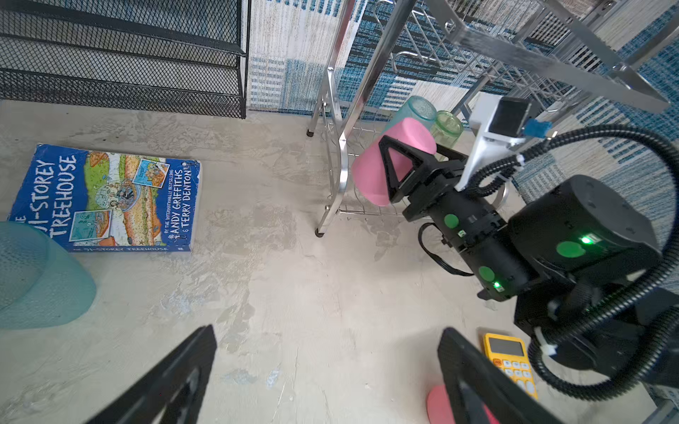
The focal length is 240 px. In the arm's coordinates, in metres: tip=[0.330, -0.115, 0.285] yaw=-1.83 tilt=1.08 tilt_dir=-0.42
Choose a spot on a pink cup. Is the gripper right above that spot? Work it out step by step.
Pink cup: pixel (366, 176)
Going straight down, the gripper lands at: (262, 366)
Offset right in the image ≈ 0.104 m
Offset up in the image ≈ 0.209 m
Image right, in the arm's axes = (cos(yaw), sin(yaw)) = (cos(-1.83), sin(-1.83)) = (-0.256, -0.967)
Image up, in the arm's axes = (-sin(yaw), cos(yaw)) = (0.967, -0.256)
Move = offset right * image right + offset up * image up = 0.104 * (-0.256, -0.967) + 0.209 * (0.967, -0.256) = (0.175, -0.154) m
New position = tip + move = (0.330, -0.115) + (0.175, -0.154) = (0.505, -0.269) m
Length of the move = sqrt(0.175^2 + (-0.154)^2) = 0.233 m
Lined up (within 0.02 m)? 0.233 >= 0.02, so no
